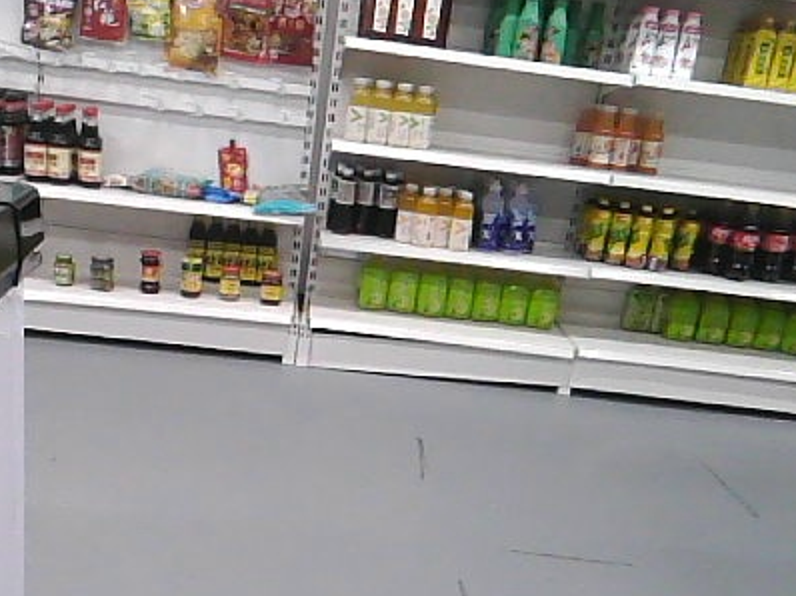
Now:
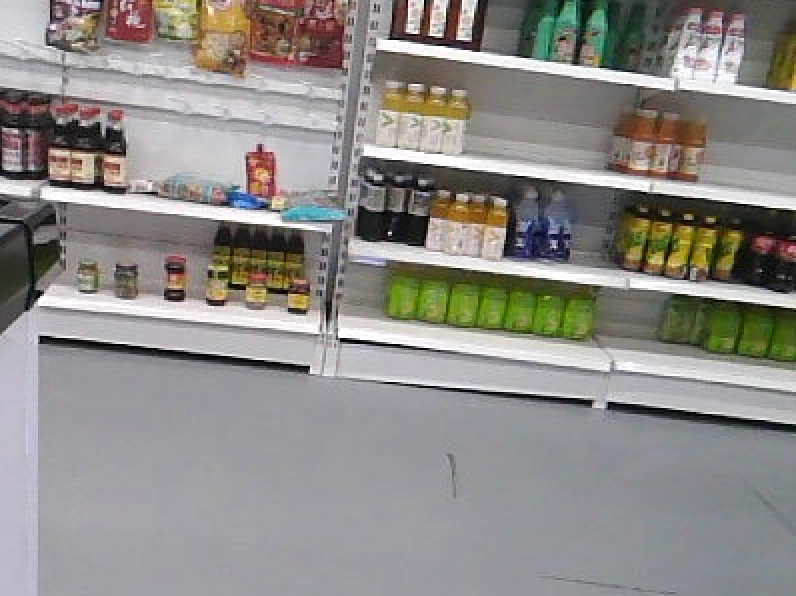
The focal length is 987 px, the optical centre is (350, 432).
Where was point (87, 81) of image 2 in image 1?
[61, 78]
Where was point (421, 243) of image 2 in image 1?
[390, 235]
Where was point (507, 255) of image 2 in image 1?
[473, 246]
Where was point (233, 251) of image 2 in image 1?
[206, 244]
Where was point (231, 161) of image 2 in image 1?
[204, 156]
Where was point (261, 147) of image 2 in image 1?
[233, 142]
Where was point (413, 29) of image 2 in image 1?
[379, 27]
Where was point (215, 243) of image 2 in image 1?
[189, 236]
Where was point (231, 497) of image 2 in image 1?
[206, 479]
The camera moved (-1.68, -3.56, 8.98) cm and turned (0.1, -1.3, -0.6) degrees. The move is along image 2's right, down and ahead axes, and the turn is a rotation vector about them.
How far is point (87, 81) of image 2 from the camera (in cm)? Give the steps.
Match in image 1: (61, 78)
Lens distortion: small
Without the rotation = (61, 78) rotated by (-0.1, 1.3, 0.6) degrees = (89, 79)
Parallax in x = 89 − 87 = 2 px, too small to triangulate
Estimated depth ≈ 322.1 cm
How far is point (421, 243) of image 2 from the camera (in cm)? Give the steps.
Match in image 1: (390, 235)
Lens distortion: small
Without the rotation = (390, 235) rotated by (-0.1, 1.3, 0.6) degrees = (414, 237)
Parallax in x = 414 − 421 = -7 px, too small to triangulate
Estimated depth ≈ 317.6 cm
